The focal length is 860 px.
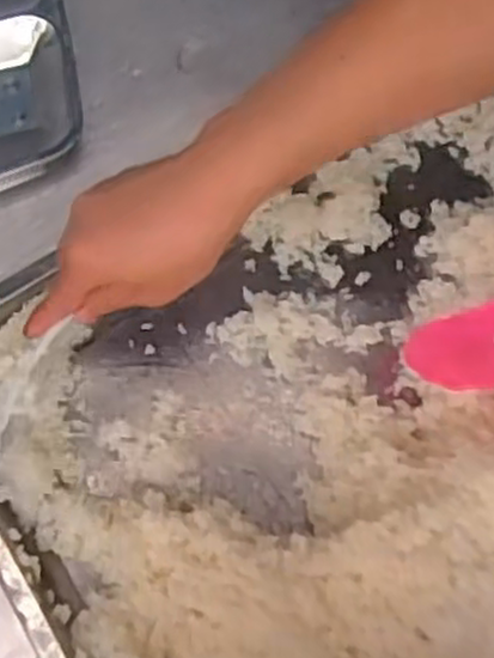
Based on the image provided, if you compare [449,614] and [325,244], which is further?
[325,244]

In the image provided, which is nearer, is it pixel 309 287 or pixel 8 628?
pixel 8 628

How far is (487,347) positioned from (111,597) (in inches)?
11.13

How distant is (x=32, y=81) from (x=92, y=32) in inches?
2.88

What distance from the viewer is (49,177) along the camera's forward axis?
0.613 meters

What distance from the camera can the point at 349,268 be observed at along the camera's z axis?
627 millimetres

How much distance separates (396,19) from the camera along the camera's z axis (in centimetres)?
36.1

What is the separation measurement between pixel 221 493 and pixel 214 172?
248mm

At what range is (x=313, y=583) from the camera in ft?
1.745

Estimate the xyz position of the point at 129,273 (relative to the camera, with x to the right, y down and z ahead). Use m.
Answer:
(-0.060, -0.029, 0.439)

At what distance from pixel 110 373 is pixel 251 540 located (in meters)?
0.140

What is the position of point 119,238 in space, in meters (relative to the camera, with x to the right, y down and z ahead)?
(-0.065, -0.046, 0.432)

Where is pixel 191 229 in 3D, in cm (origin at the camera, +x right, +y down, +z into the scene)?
(-2.7, -5.0, 42.6)

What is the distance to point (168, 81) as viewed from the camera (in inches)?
24.96

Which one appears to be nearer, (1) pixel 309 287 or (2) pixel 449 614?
(2) pixel 449 614

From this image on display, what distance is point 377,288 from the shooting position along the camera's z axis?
627 mm

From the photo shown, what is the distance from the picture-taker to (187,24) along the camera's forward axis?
2.117ft

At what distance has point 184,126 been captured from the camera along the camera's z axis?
631 millimetres

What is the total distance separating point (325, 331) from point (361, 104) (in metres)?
0.241

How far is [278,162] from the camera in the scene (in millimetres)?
407

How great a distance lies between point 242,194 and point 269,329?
198 millimetres
